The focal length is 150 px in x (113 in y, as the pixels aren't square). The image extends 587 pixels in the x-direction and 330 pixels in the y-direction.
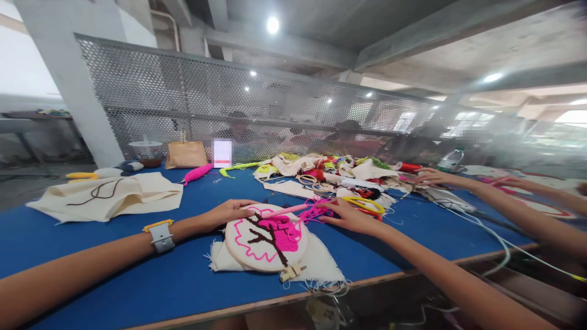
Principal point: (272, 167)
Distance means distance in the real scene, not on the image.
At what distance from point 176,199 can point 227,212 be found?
202 mm

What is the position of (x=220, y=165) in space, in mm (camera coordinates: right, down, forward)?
(-229, -13, 642)

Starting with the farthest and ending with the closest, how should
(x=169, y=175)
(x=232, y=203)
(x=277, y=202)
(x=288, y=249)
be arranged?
(x=169, y=175)
(x=277, y=202)
(x=232, y=203)
(x=288, y=249)

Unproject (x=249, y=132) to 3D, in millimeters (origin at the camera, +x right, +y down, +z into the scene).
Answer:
(-186, -376, 1167)

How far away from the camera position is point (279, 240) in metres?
0.263

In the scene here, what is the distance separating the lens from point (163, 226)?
0.234 metres

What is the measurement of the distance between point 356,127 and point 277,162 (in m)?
1.397

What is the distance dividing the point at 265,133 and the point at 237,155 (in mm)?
527

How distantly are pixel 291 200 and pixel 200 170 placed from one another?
1.142 feet

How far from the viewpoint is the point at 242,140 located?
1176mm

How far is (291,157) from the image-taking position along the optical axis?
706mm

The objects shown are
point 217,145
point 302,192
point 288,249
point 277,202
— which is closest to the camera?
point 288,249

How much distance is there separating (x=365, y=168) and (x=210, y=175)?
63.6cm

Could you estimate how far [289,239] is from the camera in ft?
0.881

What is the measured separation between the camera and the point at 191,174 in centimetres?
48.7

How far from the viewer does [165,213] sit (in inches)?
13.10

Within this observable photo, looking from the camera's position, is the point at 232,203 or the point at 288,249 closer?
the point at 288,249

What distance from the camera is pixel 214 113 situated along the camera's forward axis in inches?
150.19

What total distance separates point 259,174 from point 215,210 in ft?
1.067

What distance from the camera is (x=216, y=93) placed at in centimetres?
333.2

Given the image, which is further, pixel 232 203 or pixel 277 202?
pixel 277 202

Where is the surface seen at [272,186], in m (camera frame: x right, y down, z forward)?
(-0.002, 0.088, 0.517)
